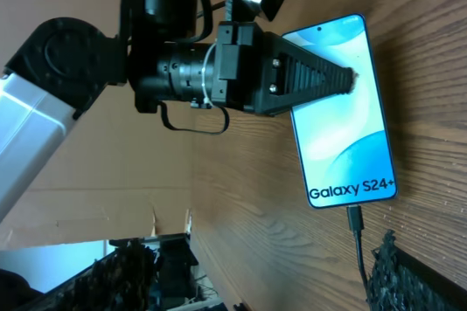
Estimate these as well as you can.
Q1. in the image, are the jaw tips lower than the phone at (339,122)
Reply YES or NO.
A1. YES

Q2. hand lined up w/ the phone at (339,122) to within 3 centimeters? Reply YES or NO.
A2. NO

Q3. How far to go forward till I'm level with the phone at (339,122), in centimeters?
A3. approx. 15.6 centimeters

